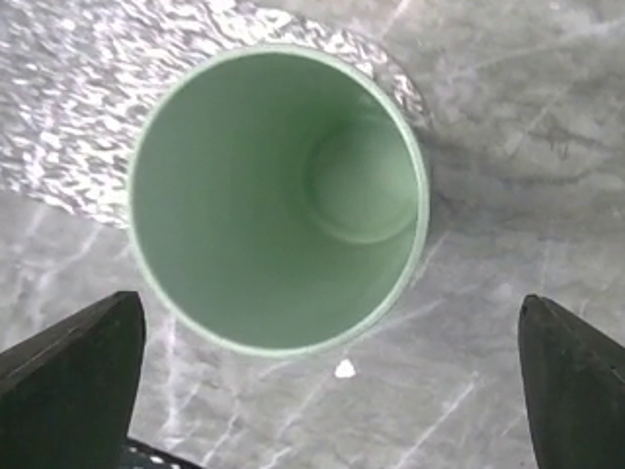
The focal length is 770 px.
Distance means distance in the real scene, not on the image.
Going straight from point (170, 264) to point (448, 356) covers 15.7 centimetres.
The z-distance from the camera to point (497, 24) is 31.6 centimetres.
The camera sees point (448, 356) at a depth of 34.0 centimetres.
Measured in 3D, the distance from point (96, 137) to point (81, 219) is 4.1 centimetres.
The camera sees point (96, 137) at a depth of 37.0 centimetres.
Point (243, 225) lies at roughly 27.8 centimetres from the camera.
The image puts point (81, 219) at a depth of 37.9 centimetres.
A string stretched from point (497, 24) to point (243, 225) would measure 13.8 centimetres.
